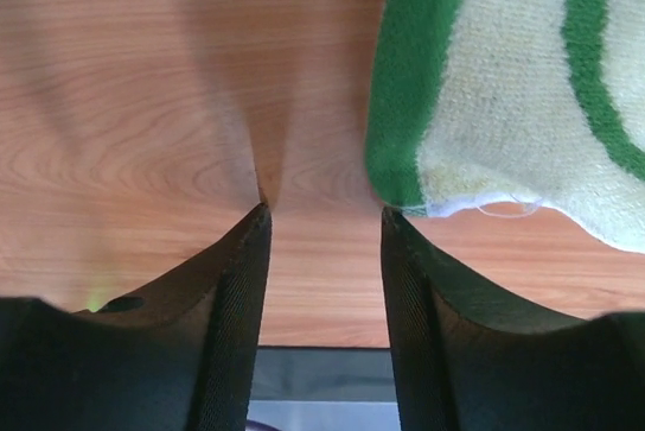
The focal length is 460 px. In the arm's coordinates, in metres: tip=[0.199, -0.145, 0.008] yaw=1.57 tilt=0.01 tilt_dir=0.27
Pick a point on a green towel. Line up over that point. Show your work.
Green towel: at (537, 69)
Going straight down, the gripper lands at: (324, 209)
Gap right in the image ≈ 0.047 m
Gap up in the image ≈ 0.062 m
Image right, in the arm's axes = (cos(yaw), sin(yaw)) = (cos(1.57), sin(1.57)) = (0.001, 1.000)
Image up, in the arm's axes = (-sin(yaw), cos(yaw)) = (-1.000, 0.001)
Move = gap right × image right + gap up × image up = 0.047 × (0.001, 1.000) + 0.062 × (-1.000, 0.001) = (-0.062, 0.047) m
New position = tip + move = (0.199, -0.145) + (-0.062, 0.047) = (0.137, -0.098) m
Length of the move = √((-0.062)² + 0.047²) = 0.078 m
Lined up already (within 0.02 m)? 0.078 ≥ 0.02, so no
